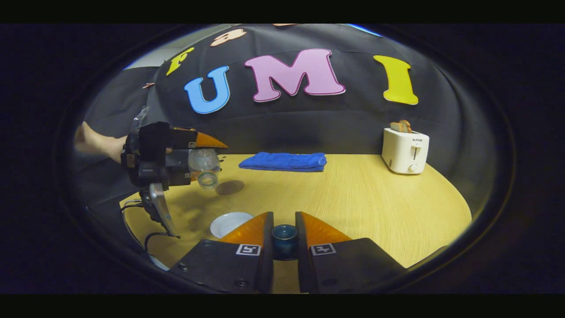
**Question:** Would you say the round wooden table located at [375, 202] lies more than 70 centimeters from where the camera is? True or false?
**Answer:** false

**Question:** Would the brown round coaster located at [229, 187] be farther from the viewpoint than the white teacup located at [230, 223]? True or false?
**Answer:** true

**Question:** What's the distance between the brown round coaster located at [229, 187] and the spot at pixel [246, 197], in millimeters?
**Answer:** around 100 millimeters

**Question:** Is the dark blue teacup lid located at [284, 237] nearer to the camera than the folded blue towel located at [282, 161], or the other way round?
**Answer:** the dark blue teacup lid

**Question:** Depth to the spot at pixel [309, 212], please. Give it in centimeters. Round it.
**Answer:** around 30 centimeters

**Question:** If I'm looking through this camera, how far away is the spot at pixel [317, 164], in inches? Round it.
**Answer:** around 20 inches

